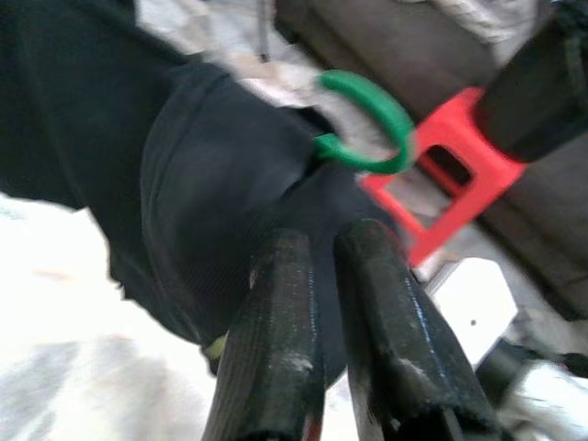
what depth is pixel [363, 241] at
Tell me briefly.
Approximately 81 mm.
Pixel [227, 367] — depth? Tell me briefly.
About 58 mm.
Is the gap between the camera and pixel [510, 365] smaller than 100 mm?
No.
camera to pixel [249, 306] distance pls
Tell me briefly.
The camera is 65 mm from pixel [249, 306].
